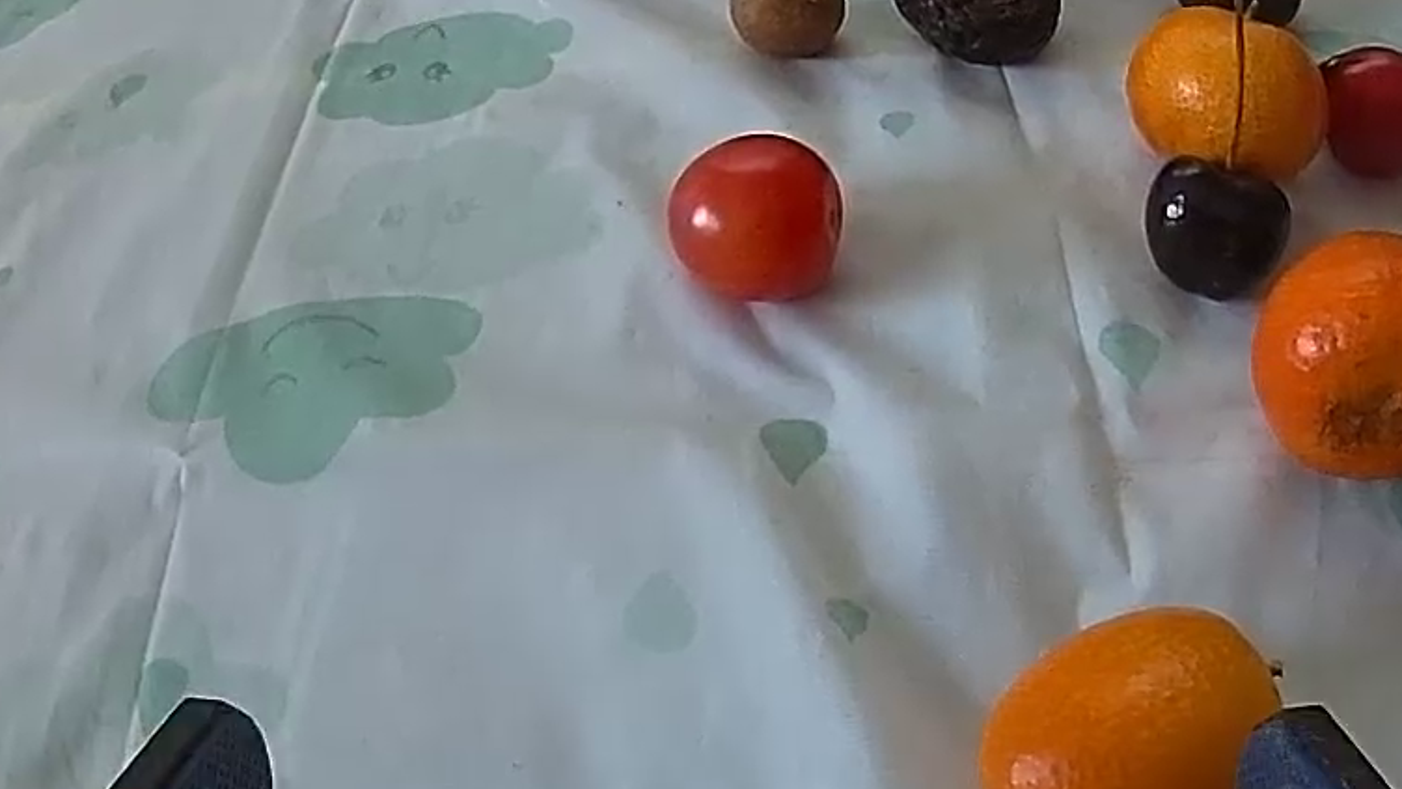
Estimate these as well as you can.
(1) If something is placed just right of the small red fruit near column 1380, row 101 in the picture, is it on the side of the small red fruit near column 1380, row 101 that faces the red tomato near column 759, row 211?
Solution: no
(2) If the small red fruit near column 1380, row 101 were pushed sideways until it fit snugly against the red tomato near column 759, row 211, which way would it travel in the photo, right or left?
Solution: left
